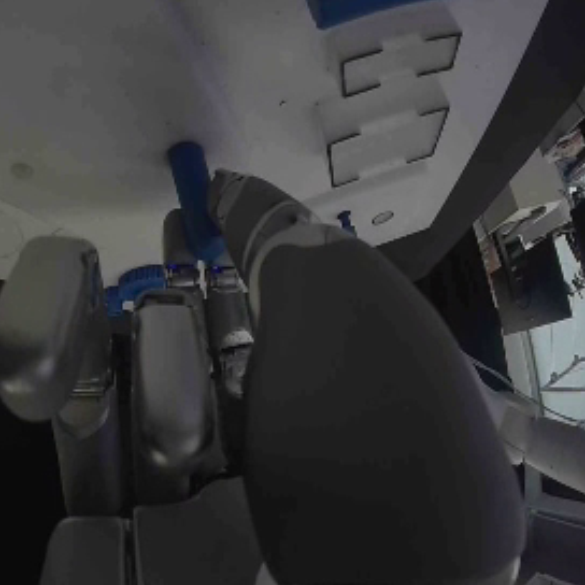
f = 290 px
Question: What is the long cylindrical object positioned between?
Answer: The robot's fingers

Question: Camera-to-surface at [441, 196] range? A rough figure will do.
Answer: About 28 cm

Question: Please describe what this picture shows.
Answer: A dark robotic hand holds a cylindrical object over a pale work surface marked with black-cornered rectangles, with a cluttered room visible to the right.

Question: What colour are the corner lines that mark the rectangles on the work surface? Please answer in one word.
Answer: Black

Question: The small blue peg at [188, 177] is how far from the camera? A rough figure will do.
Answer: About 11 cm

